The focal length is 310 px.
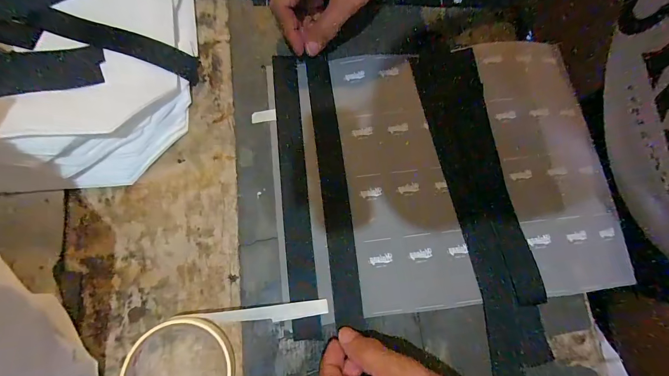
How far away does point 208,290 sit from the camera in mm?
276

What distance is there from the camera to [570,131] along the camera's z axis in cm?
31.4

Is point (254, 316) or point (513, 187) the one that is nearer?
point (254, 316)

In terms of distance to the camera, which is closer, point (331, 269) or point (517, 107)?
point (331, 269)

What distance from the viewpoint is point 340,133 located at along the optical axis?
31.2cm

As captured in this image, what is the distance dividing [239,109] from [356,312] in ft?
0.746

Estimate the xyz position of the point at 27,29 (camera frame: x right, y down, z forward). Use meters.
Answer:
(-0.291, -0.151, 0.294)

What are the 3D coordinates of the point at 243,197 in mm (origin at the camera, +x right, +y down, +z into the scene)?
(-87, 9, 296)

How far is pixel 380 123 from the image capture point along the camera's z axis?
0.314 metres

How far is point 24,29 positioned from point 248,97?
212 mm

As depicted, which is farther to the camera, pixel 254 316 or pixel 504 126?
pixel 504 126

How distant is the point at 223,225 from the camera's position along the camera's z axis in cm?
29.0

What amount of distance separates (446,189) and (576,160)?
135mm

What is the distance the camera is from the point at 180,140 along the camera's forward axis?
30.5 centimetres

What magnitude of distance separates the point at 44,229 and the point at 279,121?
0.764 ft

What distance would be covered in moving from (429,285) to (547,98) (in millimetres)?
227

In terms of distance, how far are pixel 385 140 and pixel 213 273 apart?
0.672ft

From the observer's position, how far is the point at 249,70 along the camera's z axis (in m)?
0.326

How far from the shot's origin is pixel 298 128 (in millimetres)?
313

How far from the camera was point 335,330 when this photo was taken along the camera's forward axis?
26.8 centimetres

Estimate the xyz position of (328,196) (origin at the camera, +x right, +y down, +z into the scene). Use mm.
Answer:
(-6, 8, 298)
